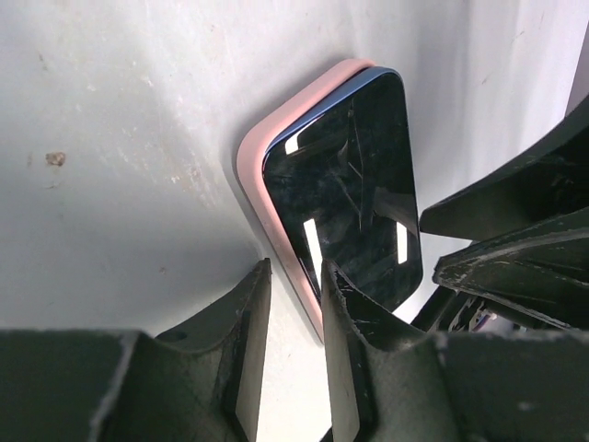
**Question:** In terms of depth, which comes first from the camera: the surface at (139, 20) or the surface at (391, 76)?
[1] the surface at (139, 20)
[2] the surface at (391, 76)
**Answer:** 1

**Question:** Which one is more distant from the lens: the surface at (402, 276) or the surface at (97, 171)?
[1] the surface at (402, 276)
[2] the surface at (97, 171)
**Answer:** 1

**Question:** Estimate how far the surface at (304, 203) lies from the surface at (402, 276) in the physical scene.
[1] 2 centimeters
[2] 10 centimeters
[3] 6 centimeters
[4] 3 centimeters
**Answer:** 2

